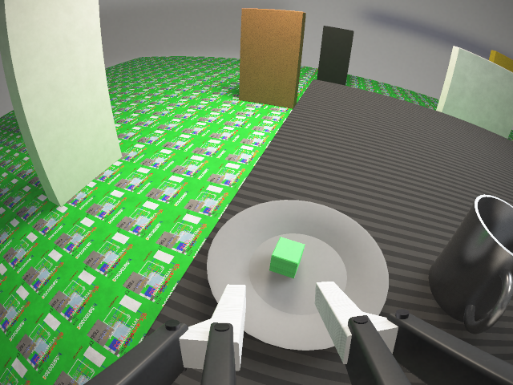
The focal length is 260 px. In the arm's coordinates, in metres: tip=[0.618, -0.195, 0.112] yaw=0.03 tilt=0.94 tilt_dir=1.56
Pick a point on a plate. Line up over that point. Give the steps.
Plate: at (322, 260)
Going straight down, the gripper lands at: (268, 343)
Offset right in the picture ≈ 0.053 m
Offset up in the picture ≈ 0.082 m
Picture right, in the arm's axes = (cos(yaw), sin(yaw)) = (cos(0.03), sin(0.03)) = (1.000, 0.030)
Picture up, in the arm's axes = (-sin(yaw), cos(yaw)) = (-0.030, 1.000)
Move = offset right * picture right + offset up * picture up = 0.053 * (1.000, 0.030) + 0.082 * (-0.030, 1.000) = (0.051, 0.084) m
Target = tip + move = (0.618, -0.195) + (0.051, 0.084) = (0.669, -0.111) m
Length of the move = sqrt(0.051^2 + 0.084^2) = 0.098 m
Already lined up (within 0.02 m)? 0.098 >= 0.02, so no
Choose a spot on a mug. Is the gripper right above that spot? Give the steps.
Mug: at (477, 266)
Going straight down, the gripper lands at: (268, 343)
Offset right in the picture ≈ 0.164 m
Offset up in the picture ≈ 0.022 m
Picture right, in the arm's axes = (cos(yaw), sin(yaw)) = (cos(0.03), sin(0.03)) = (1.000, 0.030)
Picture up, in the arm's axes = (-sin(yaw), cos(yaw)) = (-0.030, 1.000)
Move = offset right * picture right + offset up * picture up = 0.164 * (1.000, 0.030) + 0.022 * (-0.030, 1.000) = (0.163, 0.027) m
Target = tip + move = (0.618, -0.195) + (0.163, 0.027) = (0.781, -0.168) m
Length of the move = sqrt(0.163^2 + 0.027^2) = 0.165 m
Lined up (within 0.02 m)? 0.165 >= 0.02, so no
